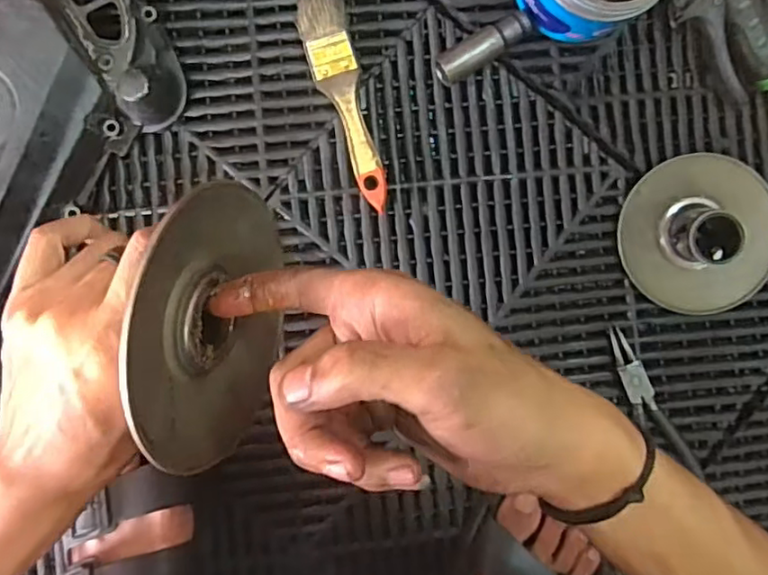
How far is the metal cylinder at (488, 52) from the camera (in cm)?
47.7
